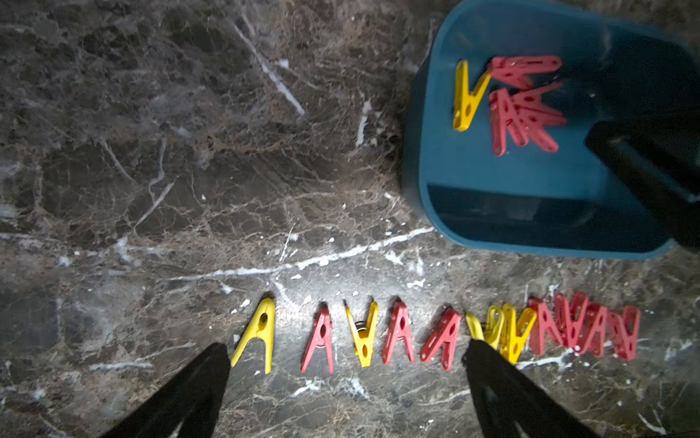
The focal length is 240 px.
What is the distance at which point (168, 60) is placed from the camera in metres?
0.196

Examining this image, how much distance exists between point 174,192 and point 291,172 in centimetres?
9.7

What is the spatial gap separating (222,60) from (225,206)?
112mm

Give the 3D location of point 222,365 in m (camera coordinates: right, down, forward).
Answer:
(-0.045, 0.053, 0.091)

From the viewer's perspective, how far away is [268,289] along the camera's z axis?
0.724 ft

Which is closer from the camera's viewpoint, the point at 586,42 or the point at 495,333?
the point at 586,42

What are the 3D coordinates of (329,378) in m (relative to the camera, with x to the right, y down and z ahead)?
(-0.014, 0.149, 0.236)

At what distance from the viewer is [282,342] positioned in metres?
0.226

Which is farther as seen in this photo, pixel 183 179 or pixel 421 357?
pixel 421 357

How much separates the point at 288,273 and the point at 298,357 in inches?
2.98

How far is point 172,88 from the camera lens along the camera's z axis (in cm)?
19.8

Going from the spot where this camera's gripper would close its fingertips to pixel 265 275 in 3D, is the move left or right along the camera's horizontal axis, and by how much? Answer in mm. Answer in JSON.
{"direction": "left", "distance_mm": 70}

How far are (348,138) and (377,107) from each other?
0.122 ft

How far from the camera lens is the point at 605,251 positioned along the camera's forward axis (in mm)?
192

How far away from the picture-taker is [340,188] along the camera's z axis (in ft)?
0.735

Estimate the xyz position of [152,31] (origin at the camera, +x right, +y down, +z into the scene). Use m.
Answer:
(-0.150, -0.133, 0.193)

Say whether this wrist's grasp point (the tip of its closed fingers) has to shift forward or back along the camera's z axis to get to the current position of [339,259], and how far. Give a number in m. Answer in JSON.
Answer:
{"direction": "forward", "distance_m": 0.133}

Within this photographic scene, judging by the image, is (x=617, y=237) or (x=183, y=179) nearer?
(x=183, y=179)

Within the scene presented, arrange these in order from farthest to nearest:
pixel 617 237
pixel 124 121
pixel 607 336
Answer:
pixel 607 336, pixel 617 237, pixel 124 121

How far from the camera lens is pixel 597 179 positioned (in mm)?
258

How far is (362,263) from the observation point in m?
0.232

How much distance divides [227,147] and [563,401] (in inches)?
17.25

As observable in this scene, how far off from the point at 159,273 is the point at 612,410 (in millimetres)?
513

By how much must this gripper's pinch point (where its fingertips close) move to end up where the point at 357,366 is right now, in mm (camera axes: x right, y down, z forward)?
(14, 90, 144)

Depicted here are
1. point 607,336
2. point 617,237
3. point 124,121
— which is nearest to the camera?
point 124,121

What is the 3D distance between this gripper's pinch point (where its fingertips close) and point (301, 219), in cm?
13.9

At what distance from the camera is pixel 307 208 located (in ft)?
0.725
